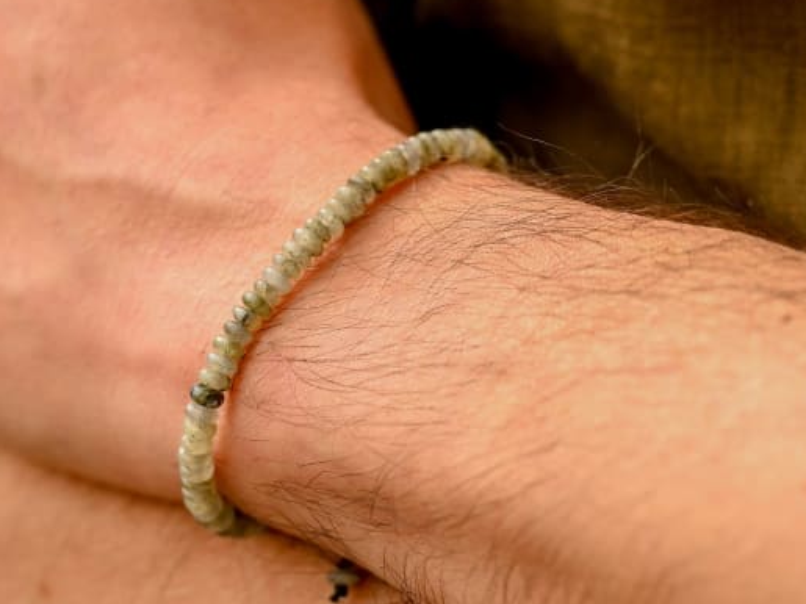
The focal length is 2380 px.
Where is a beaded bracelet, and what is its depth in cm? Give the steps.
Position in the image: (279, 288)
Opposite edges: (182, 498), (435, 129)
Size in the image = sqrt((435 - 182)^2 + (498 - 129)^2) = 447 px
Physical size ≈ 6.2 cm
Depth = focal length * physical size / size in the image = 2380 * 6.2 / 447 = 33.0 cm
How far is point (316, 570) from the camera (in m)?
0.340
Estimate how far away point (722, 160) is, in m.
0.360
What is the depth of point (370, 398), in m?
0.314
